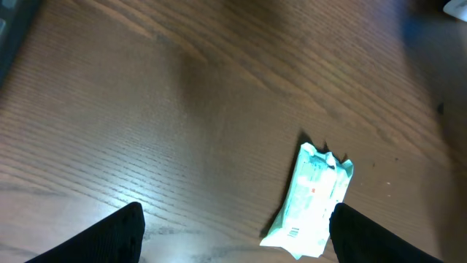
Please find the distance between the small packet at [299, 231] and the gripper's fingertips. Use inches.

approximately 8.3 inches

